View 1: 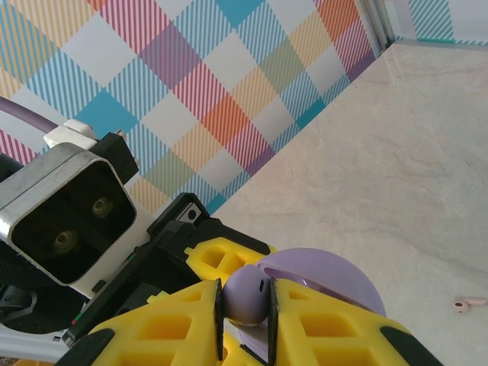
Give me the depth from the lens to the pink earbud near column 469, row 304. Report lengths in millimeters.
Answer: around 326 mm
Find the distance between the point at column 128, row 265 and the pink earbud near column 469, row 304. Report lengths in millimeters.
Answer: around 367 mm
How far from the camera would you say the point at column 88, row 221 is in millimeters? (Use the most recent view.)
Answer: around 118 mm
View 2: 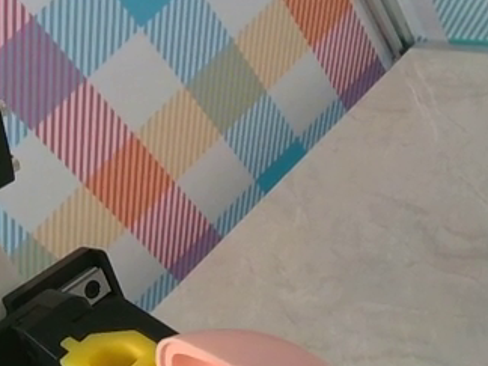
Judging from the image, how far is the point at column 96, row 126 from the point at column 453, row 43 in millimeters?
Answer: around 479 mm
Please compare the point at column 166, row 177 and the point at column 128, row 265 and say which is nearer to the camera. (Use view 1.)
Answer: the point at column 128, row 265
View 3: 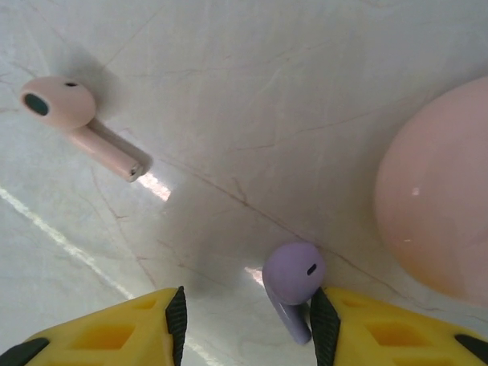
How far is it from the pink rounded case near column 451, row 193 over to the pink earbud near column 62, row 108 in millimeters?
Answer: around 83 mm
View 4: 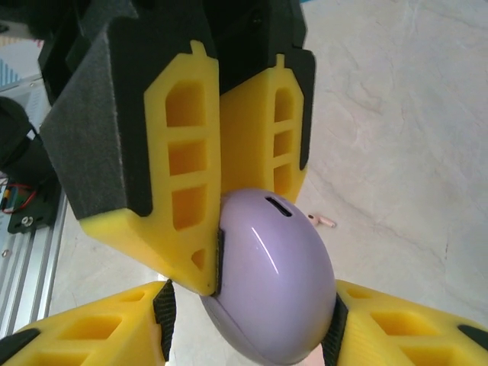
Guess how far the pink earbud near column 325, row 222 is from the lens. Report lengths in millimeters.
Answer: around 335 mm
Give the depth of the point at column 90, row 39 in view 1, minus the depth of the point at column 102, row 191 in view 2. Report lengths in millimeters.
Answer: -218 mm
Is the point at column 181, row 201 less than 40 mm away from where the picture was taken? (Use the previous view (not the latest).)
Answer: no
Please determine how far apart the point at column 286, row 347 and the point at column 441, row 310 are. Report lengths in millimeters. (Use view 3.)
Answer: around 47 mm
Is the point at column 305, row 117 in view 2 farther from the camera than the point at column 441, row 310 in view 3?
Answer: yes
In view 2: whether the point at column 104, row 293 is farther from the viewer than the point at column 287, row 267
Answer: no
